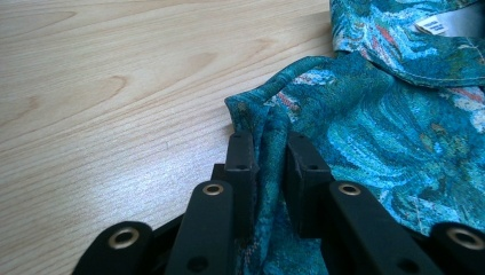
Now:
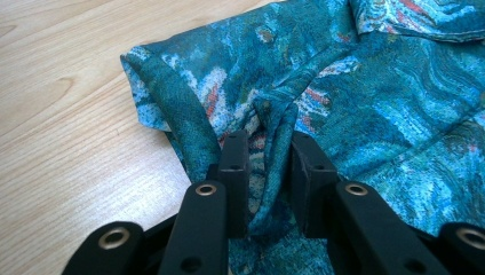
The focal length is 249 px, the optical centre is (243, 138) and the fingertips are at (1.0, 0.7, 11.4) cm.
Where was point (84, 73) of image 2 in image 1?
[138, 75]
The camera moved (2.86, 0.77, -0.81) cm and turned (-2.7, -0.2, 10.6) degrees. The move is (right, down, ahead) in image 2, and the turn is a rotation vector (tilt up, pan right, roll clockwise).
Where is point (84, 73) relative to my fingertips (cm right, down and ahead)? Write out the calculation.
Match in image 1: (138, 75)
Lens distortion: small
Corrected for the turn = (138, 75) rotated by (2.7, 0.2, -10.6) degrees = (127, 83)
Disparity in x = 127 − 84 = 43 px
Pixels from centre = 127 − 243 = -116 px
Depth = (focal length × move right − pixels from centre × move ahead) ÷ disparity = (249 × 2.86 − (-116) × (-0.81)) ÷ 43 = (712.14 − 93.96) ÷ 43 = 618.18 ÷ 43 = 14.4 cm
Right of the camera = (x − centre x) × depth ÷ focal length = (84 − 243) × 14.4 ÷ 249 = -9.2 cm
Down from the camera = (y − centre y) × depth ÷ focal length = (73 − 138) × 14.4 ÷ 249 = -3.8 cm
From the fingertips = (right, down, depth) − fingertips = (-9.2, -3.8, 14.4) − (1.0, 0.7, 11.4) = (-10.2, -4.5, 3.0) cm
Between the fingers? no
